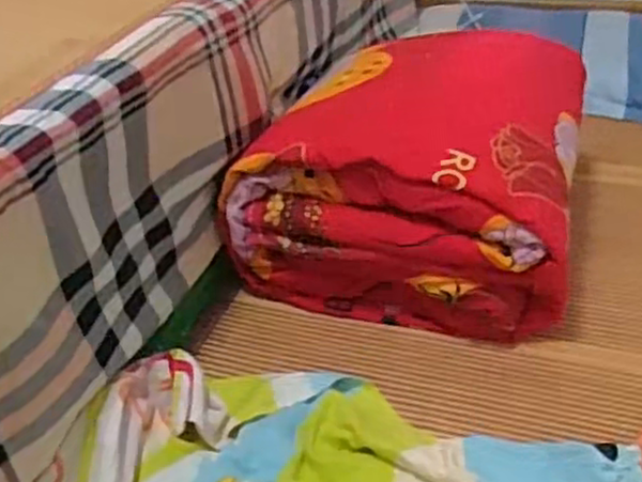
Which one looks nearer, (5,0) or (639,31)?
(5,0)

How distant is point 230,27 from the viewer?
0.930m

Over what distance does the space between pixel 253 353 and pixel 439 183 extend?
315mm

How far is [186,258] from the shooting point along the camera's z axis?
0.940 meters

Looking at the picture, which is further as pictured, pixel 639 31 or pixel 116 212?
pixel 639 31

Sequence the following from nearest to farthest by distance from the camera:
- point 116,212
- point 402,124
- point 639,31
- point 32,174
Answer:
point 32,174 → point 116,212 → point 402,124 → point 639,31

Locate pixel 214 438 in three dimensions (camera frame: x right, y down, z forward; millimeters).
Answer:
(-109, 203, 807)

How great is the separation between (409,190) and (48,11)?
0.692 metres

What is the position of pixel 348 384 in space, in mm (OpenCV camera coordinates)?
(29, 155, 857)

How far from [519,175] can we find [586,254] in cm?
26.1

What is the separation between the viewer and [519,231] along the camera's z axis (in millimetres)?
853

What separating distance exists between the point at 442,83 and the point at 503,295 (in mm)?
327

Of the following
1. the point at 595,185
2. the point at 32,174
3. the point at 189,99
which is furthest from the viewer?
the point at 595,185

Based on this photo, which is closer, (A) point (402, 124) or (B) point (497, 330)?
(B) point (497, 330)

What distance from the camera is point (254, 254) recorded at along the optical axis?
989mm

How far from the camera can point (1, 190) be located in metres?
0.608

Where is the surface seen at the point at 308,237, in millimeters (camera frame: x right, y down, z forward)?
(-15, -4, 939)

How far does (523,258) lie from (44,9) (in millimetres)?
836

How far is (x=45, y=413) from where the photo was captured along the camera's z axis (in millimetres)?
707

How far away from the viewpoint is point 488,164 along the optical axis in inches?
33.88

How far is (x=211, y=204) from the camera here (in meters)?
0.958

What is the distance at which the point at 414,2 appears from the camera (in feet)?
5.037

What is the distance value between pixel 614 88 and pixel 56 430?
1.111 meters
